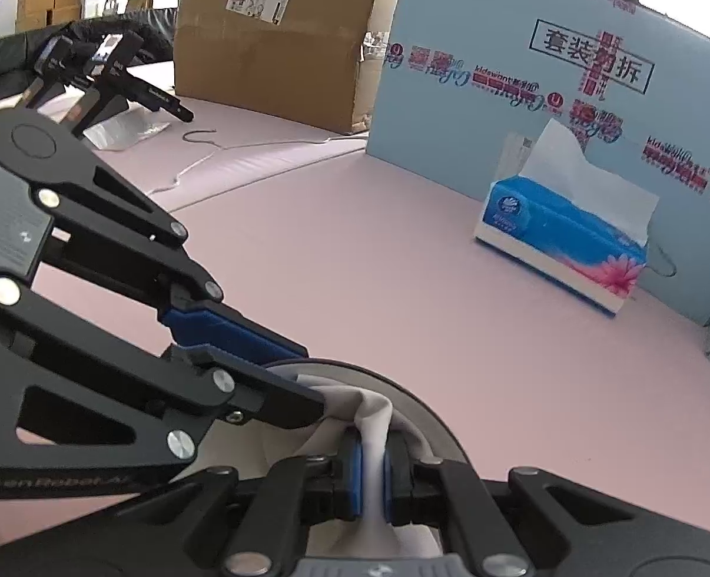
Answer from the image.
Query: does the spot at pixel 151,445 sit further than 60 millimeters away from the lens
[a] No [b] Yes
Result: b
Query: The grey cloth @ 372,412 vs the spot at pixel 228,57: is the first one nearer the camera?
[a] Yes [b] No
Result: a
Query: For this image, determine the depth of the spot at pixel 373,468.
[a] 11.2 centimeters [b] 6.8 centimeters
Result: a
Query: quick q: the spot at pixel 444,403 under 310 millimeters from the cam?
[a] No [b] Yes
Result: b
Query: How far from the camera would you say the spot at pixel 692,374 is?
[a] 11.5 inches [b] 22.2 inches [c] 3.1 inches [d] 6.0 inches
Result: a
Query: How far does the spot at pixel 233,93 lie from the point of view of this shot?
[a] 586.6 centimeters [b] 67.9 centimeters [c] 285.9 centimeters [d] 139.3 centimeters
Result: b
